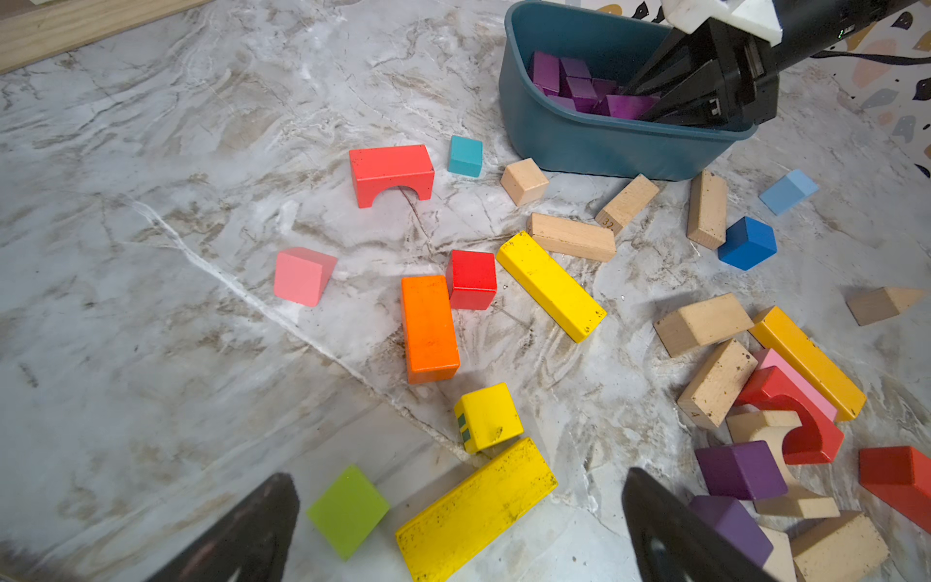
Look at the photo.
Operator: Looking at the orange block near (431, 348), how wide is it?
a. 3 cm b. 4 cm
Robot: a. 3 cm
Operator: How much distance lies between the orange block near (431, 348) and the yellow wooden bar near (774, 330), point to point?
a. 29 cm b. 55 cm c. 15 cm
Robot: a. 29 cm
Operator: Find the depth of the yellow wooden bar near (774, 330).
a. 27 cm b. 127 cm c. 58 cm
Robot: a. 27 cm
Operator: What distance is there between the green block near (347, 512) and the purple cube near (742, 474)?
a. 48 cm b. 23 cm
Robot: b. 23 cm
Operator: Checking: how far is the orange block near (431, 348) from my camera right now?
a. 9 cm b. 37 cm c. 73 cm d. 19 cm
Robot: d. 19 cm
